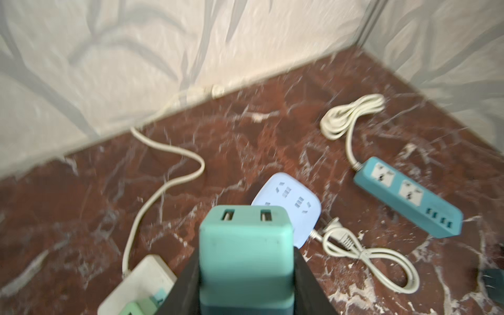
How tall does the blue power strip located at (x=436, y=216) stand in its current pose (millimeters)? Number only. 31
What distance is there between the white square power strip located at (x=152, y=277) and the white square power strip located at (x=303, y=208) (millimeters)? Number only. 233
